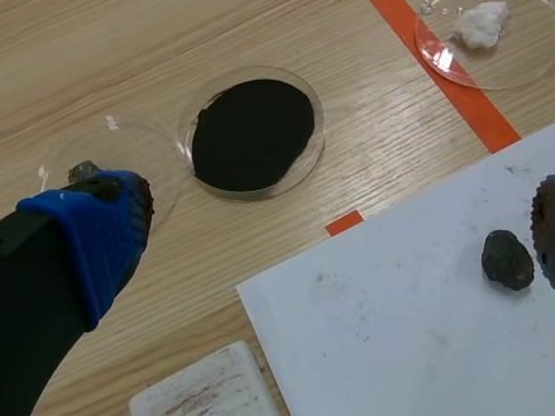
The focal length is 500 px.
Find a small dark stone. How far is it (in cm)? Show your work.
Position in the image: (507, 264)
Edge pixels: (483, 248), (534, 270)
Size in the image = sqrt((534 - 483)**2 + (270 - 248)**2) = 56 px
Actual size ~ 2.5 cm
Depth = focal length * actual size / size in the image = 500 * 2.5 / 56 = 22.3 cm
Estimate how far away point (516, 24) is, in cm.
31.2
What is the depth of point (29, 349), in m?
0.080
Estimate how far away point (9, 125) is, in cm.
33.1
